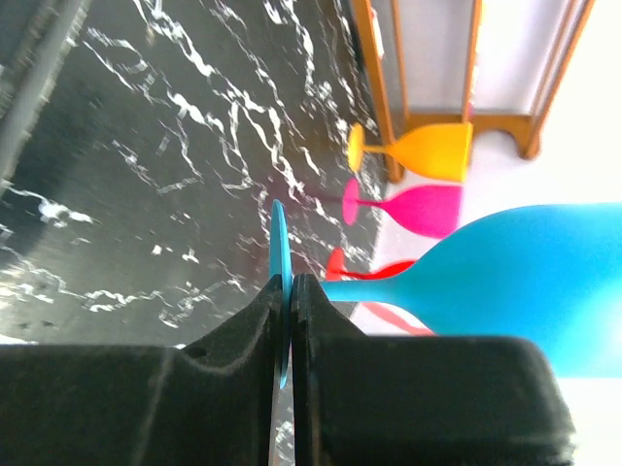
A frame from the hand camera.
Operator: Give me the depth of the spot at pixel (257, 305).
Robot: 104 millimeters
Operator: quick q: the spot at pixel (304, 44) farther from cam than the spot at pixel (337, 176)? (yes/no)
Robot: no
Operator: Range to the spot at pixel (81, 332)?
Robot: 204 millimeters
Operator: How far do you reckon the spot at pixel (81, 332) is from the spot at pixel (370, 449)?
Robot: 221 millimeters
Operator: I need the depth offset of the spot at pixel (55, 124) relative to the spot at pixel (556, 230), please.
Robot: 27 millimeters
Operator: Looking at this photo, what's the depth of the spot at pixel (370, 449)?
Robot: 28 millimeters
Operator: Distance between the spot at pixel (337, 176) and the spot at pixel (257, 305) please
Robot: 455 millimeters
